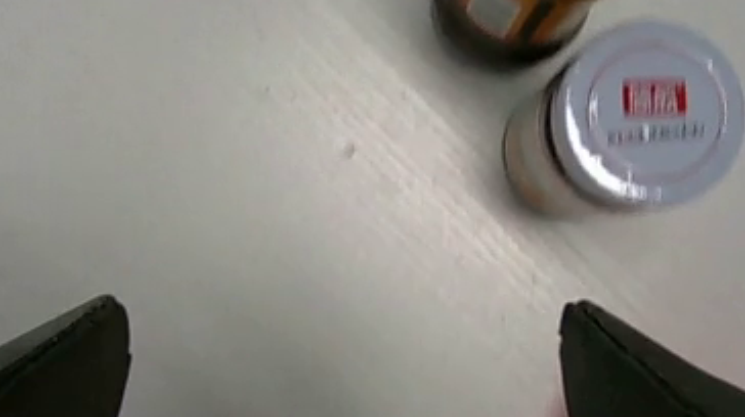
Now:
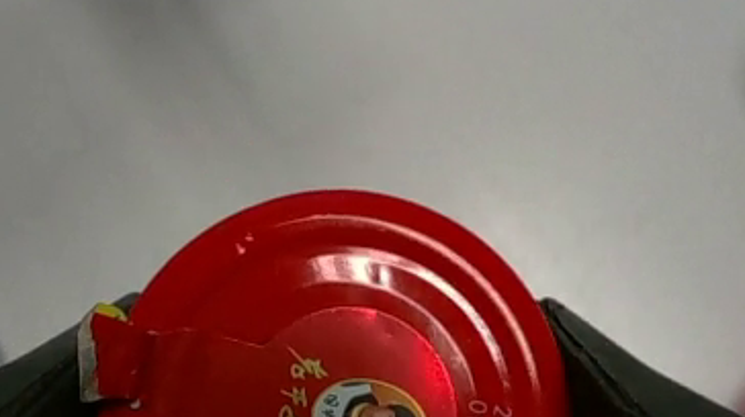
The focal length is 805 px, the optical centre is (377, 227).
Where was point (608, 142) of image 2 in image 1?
[323, 267]
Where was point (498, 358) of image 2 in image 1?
moved
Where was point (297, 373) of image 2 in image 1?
moved
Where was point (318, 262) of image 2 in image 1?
moved
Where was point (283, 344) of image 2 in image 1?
moved
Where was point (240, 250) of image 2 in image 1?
moved
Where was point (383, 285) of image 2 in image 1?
moved
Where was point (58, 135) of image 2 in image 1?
out of view
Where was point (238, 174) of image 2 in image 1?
out of view
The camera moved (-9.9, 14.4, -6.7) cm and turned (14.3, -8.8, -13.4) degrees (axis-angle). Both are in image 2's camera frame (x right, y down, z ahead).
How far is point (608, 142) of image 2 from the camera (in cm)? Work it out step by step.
In image 1: (323, 267)
Lens distortion: small
Without the rotation = (323, 267) rotated by (-14.3, 8.8, 13.4) degrees = (414, 474)
Disparity in y = 474 − 142 = 332 px
Pixels from centre = 474 − 227 = 247 px
Depth = (focal length × move down − pixels from centre × move ahead) / disparity = (805 × 14.4 − 247 × (-6.7)) / 332 = (11592 − (-1654.9)) / 332 = 13246.9 / 332 = 39.9 cm
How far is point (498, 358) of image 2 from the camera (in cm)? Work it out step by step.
In image 1: it moved, so can't triangulate
Depth by eye ≈ 10.8 cm
